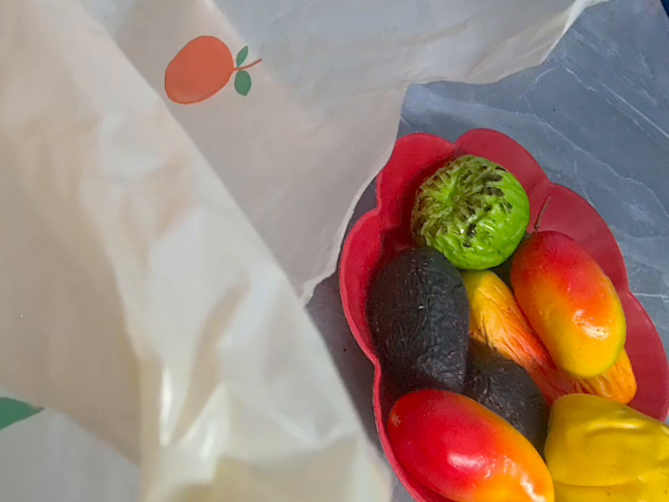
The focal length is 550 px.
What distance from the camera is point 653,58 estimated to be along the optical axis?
0.701 metres

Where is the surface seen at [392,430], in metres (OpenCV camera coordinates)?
(0.026, 0.084, 0.308)

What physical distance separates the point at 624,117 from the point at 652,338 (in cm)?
27.2

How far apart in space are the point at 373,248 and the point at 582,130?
0.319 metres

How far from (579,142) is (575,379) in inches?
10.07

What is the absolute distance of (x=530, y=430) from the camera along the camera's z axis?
34.7cm

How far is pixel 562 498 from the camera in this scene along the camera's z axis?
331 millimetres

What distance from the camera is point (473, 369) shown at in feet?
1.156

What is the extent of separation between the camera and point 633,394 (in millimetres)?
421

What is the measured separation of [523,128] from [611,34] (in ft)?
0.768

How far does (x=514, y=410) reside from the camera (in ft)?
1.137

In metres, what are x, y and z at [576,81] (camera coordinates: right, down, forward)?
(0.237, -0.164, 0.600)

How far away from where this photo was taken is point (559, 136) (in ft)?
1.826

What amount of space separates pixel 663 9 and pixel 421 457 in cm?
78.5

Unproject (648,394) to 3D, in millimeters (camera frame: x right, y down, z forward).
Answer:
(201, 84, 426)

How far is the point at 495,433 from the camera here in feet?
1.004

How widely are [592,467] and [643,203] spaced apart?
1.132ft

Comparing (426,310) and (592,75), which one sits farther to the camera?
(592,75)

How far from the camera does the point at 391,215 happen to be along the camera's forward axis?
380 millimetres
